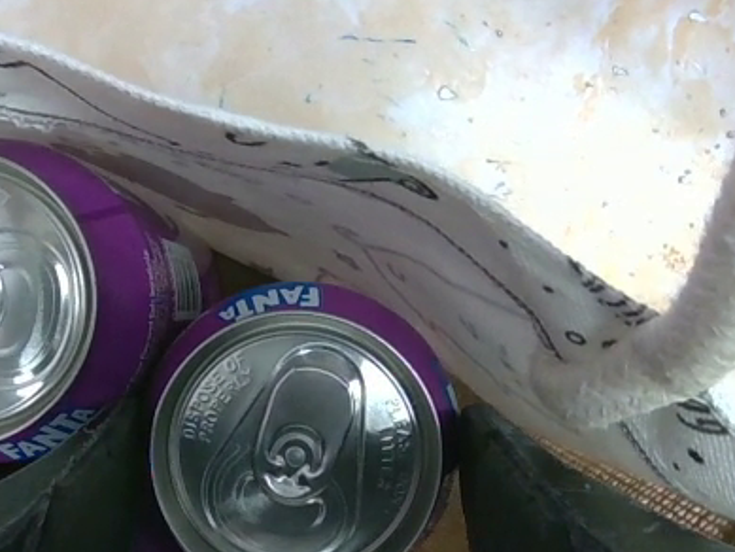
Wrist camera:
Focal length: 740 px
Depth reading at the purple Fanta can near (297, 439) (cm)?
12.7 cm
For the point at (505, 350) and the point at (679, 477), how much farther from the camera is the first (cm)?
2.1 cm
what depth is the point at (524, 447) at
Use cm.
11.7 cm
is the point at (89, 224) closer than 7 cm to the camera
no
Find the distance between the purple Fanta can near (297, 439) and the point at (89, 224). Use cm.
5.5 cm
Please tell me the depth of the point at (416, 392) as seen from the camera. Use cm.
13.0 cm
